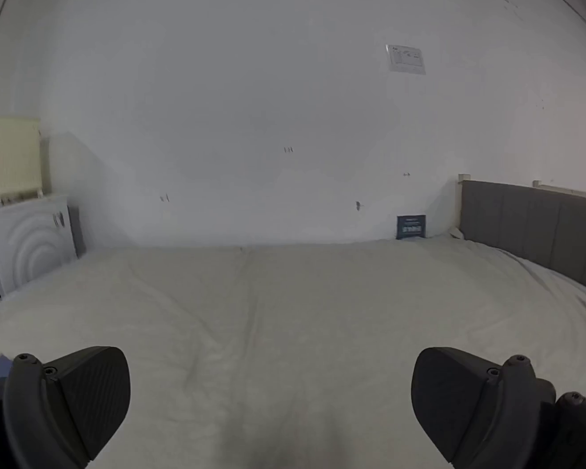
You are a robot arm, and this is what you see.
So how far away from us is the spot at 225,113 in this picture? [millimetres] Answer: 1098
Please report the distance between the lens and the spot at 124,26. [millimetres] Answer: 905
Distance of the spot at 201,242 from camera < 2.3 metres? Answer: yes
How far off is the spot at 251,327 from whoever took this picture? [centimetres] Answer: 53.8
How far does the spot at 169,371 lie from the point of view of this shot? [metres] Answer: 0.382
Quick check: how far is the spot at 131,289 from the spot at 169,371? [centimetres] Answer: 41.9
